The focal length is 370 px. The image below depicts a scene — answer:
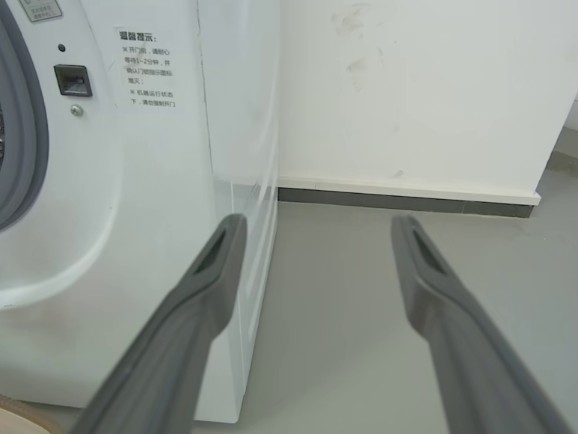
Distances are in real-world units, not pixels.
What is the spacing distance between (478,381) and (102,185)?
0.329 metres

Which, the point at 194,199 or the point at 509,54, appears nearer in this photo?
the point at 194,199

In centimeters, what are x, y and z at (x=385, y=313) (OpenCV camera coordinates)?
(18.8, 18.6, 71.1)

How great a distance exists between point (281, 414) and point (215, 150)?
1.445ft

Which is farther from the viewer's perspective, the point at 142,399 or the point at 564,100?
the point at 564,100

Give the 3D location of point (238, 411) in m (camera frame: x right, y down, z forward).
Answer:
(-0.069, 0.266, 0.516)

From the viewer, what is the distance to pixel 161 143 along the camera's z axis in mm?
276

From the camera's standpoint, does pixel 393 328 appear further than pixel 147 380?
Yes

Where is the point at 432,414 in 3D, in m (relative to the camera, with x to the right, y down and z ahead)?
(0.218, 0.301, 0.551)

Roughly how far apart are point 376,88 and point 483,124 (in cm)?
27.2

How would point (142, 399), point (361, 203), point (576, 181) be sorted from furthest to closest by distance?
point (576, 181), point (361, 203), point (142, 399)

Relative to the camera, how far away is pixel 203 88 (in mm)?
254

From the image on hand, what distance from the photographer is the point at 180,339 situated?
0.077m

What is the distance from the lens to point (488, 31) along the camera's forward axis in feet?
2.413

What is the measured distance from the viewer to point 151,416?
0.211ft

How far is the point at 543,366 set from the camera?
2.005 feet

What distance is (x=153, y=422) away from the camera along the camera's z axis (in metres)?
0.064

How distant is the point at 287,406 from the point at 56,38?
1.776 feet

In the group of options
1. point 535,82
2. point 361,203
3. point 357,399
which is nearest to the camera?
point 357,399

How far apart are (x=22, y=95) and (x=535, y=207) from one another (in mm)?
1154

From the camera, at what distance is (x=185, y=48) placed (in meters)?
0.235

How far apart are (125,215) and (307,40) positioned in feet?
2.110

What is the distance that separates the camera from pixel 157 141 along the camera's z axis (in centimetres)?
27.5
